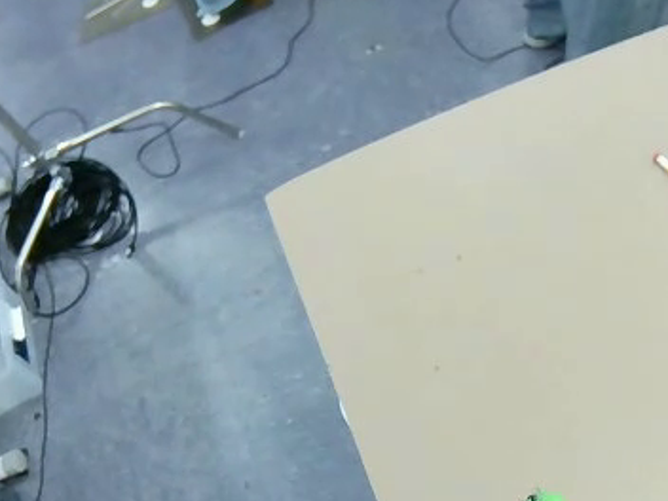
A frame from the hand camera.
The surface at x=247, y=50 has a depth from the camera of two hundred nine centimetres.
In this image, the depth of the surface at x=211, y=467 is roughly one hundred forty-seven centimetres.
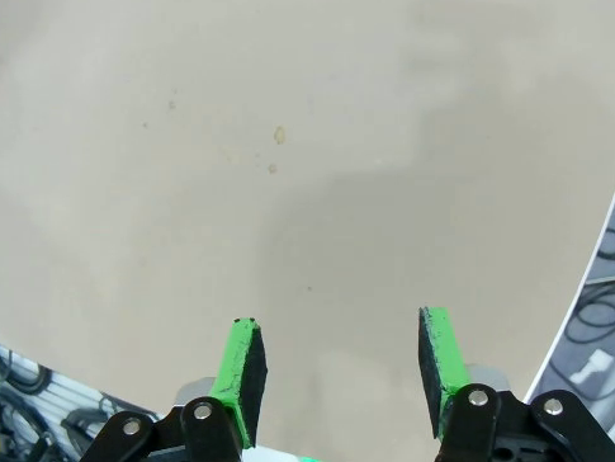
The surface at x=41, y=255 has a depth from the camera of thirty-seven centimetres.
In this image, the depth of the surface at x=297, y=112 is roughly twenty-eight centimetres.
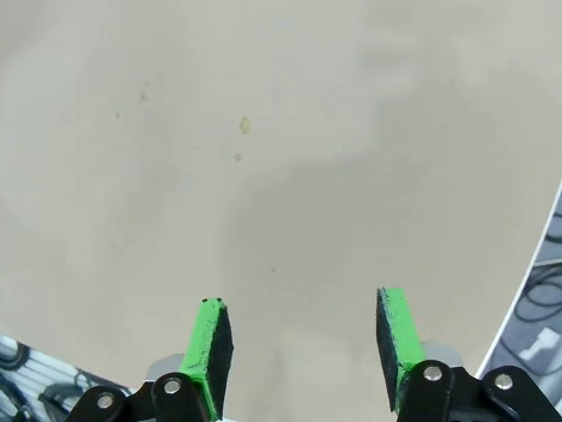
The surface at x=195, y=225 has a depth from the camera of thirty-two centimetres.
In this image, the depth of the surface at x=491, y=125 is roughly twenty-six centimetres.
